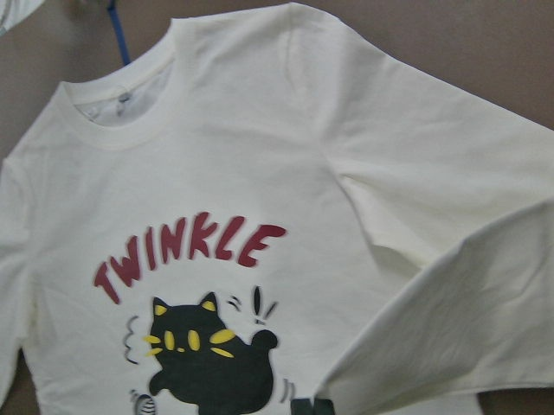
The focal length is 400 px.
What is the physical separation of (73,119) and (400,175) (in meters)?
0.378

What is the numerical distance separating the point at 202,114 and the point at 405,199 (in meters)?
0.216

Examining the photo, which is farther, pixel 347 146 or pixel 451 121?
pixel 347 146

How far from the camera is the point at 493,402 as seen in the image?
12.06 inches

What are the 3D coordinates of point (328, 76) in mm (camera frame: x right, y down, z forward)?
(45, -117, 360)

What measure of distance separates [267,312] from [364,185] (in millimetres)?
148

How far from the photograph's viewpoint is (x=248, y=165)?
0.388 metres

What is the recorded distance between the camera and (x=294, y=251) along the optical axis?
0.366m

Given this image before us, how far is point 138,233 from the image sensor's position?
0.434m

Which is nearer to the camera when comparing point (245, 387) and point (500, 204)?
point (500, 204)

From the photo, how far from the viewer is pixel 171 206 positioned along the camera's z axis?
419 mm

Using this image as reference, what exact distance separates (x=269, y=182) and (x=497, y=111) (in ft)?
0.649

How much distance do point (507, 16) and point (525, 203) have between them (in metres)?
0.145

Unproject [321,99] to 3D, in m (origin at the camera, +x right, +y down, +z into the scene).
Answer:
(0.039, -0.096, 0.362)

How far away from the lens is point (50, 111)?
0.487m

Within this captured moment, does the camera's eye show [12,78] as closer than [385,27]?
No

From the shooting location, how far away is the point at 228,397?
38.7 centimetres

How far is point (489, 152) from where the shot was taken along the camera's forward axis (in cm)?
31.1

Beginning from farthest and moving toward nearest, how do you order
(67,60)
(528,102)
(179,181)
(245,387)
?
(67,60)
(179,181)
(245,387)
(528,102)

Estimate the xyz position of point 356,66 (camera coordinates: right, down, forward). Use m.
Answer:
(0.069, -0.123, 0.351)

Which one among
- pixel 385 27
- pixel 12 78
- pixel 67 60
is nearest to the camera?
pixel 385 27

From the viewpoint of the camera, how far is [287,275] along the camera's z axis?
0.367m

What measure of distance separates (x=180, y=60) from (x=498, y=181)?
32.3cm
